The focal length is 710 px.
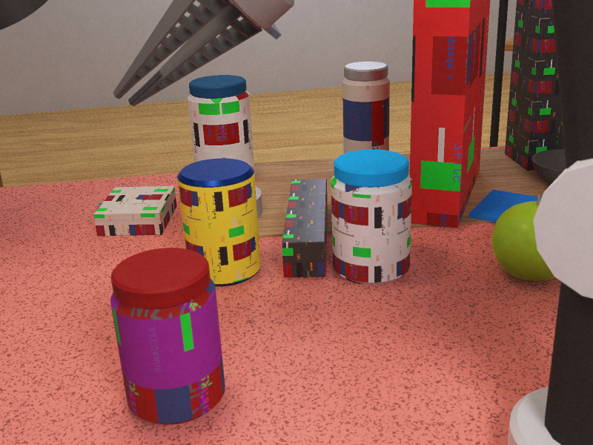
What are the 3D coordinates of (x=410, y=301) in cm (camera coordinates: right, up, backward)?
(10.5, -7.3, -65.3)

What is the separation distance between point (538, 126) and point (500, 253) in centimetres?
33.2

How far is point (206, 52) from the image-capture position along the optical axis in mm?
561

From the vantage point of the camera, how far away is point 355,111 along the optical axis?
3.016ft

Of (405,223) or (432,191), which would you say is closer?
(405,223)

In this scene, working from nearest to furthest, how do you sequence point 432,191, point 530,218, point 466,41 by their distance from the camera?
point 530,218 → point 466,41 → point 432,191

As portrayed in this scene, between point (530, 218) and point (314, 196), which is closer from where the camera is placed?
point (530, 218)

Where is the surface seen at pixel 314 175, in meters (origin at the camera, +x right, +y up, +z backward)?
(0.025, 0.064, -0.972)

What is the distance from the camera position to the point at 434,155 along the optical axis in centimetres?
76.8

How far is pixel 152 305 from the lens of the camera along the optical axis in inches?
18.32

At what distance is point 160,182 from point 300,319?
420 millimetres

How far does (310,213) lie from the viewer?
0.747m

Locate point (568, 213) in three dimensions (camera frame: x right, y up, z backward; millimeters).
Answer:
(136, 4, -354)

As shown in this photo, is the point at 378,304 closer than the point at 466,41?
Yes

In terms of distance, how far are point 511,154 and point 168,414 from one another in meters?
0.676

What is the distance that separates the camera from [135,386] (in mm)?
496

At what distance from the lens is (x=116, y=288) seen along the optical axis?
1.556ft

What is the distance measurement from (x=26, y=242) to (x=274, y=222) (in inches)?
11.21

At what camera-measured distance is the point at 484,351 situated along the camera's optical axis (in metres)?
0.574

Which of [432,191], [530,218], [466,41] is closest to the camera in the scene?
[530,218]

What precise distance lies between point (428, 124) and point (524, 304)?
0.731 feet

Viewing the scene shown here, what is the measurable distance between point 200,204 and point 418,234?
0.260 meters

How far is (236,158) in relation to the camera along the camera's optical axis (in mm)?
912
